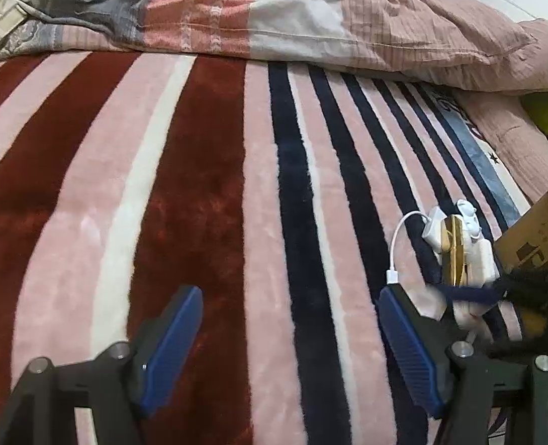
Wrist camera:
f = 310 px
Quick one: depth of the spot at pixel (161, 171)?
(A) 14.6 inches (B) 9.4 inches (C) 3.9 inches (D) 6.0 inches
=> B
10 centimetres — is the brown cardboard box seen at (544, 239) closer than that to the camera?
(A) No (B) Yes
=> A
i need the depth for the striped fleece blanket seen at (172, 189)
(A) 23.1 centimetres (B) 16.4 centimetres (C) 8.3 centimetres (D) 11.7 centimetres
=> A
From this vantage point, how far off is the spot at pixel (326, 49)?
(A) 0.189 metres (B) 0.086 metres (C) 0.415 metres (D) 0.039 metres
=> C
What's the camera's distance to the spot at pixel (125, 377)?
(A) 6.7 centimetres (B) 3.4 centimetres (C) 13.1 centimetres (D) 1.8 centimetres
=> A
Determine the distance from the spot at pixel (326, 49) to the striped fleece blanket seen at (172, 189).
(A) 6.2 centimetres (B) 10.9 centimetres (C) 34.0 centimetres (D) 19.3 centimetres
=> C
